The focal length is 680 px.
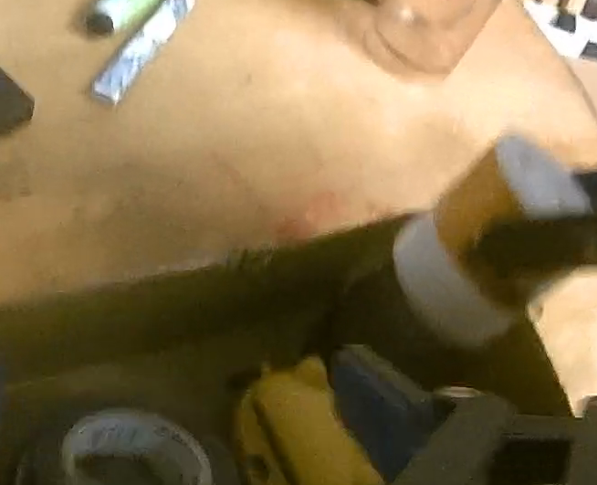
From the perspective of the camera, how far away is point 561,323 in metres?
0.41

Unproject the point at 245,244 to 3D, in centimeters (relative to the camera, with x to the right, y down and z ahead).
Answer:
(-2.8, 0.1, 36.1)

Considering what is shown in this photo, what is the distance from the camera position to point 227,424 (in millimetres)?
296

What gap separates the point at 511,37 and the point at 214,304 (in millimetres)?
442

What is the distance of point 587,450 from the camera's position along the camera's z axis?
0.09m

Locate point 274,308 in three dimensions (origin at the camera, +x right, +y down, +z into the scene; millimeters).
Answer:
(-11, 31, 319)

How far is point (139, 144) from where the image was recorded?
0.37 meters

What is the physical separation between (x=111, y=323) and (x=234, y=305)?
0.06 meters

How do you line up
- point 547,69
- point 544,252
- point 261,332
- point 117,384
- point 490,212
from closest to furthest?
point 544,252, point 490,212, point 117,384, point 261,332, point 547,69

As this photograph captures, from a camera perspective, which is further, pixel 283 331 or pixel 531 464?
pixel 283 331

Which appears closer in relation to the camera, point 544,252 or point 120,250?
point 544,252

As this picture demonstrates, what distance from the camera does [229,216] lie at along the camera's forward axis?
0.37 metres

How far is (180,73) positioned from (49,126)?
0.314ft

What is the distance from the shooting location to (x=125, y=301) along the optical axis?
24.9 cm

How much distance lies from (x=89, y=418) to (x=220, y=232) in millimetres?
140

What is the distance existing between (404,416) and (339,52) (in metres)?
0.41

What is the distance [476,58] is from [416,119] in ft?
0.40

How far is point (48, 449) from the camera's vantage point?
0.768 feet

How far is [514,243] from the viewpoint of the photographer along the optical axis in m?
0.20

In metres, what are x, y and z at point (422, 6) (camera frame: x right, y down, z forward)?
(0.090, -0.159, 0.445)

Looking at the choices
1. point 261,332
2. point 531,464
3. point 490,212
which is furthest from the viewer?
point 261,332

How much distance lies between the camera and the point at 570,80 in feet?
1.94

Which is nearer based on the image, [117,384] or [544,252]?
[544,252]
